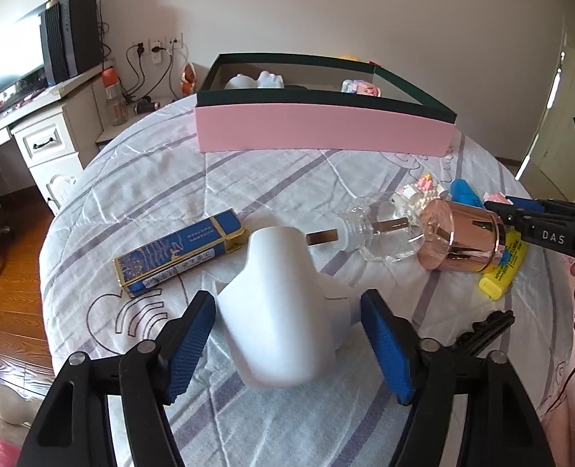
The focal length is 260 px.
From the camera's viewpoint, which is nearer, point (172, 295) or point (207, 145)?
point (172, 295)

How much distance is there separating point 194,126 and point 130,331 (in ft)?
0.763

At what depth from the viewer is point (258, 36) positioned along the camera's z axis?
99.2cm

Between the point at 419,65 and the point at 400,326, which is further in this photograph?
the point at 419,65

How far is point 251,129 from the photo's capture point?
219 millimetres

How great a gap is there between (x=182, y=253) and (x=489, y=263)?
18.9 centimetres

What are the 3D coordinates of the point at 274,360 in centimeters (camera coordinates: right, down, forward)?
(-0.5, 4.6, 8.5)

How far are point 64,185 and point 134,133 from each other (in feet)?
2.918

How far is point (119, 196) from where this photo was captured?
0.565 ft

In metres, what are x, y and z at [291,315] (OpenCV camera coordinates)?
(0.002, 0.029, 0.088)

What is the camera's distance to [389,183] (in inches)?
8.36

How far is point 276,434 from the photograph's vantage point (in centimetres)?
8.4

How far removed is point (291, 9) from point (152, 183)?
1.284m

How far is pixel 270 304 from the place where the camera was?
90 millimetres

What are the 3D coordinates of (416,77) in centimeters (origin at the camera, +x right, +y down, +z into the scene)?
(82.8, -98.8, 128.0)

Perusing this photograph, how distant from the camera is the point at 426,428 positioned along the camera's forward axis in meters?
0.041

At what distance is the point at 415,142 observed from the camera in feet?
0.814

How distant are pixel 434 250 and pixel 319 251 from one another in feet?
0.236

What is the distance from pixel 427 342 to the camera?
2.84 inches

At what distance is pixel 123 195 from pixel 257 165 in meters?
0.115

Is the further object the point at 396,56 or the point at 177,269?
the point at 396,56

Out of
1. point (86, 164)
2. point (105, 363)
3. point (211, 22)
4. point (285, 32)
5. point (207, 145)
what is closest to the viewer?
point (105, 363)

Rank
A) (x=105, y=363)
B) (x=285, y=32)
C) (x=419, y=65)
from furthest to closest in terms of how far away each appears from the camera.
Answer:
(x=419, y=65) → (x=285, y=32) → (x=105, y=363)
